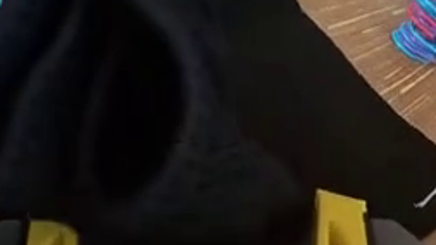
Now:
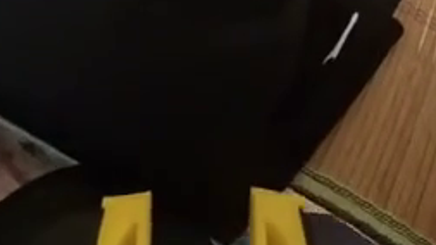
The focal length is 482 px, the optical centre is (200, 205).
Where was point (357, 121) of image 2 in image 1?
out of view
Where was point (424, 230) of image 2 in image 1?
out of view
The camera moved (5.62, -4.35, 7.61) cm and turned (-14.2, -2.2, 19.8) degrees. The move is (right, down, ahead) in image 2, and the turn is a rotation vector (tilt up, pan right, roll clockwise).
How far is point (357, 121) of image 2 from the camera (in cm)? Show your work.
In image 1: out of view, so can't triangulate
Estimated depth ≈ 23.3 cm
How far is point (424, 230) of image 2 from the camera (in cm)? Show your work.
In image 1: out of view, so can't triangulate
Estimated depth ≈ 21.3 cm
